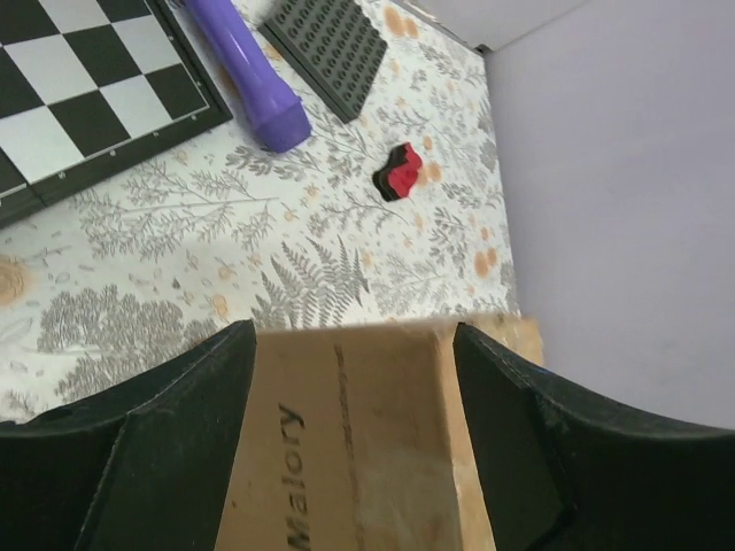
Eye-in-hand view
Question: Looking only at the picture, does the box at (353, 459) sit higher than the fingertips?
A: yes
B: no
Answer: B: no

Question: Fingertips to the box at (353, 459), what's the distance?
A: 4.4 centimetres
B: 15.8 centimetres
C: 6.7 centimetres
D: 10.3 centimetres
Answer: D: 10.3 centimetres

